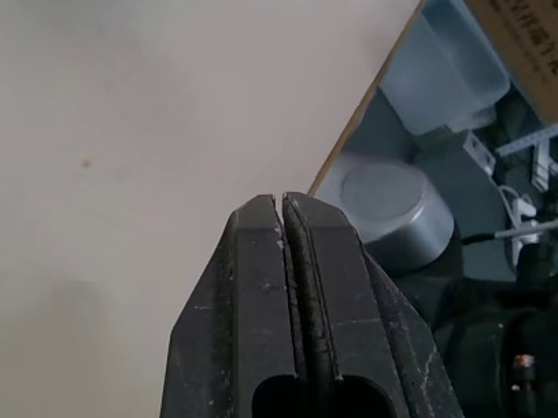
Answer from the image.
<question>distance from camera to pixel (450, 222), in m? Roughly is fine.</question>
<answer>About 0.40 m.</answer>
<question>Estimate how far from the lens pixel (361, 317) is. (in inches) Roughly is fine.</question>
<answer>About 3 in.</answer>
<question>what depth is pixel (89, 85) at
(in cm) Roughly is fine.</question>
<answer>About 14 cm.</answer>
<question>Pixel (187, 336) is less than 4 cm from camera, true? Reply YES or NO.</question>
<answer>NO.</answer>
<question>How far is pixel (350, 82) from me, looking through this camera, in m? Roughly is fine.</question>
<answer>About 0.21 m.</answer>
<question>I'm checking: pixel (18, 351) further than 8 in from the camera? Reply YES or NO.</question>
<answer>NO.</answer>
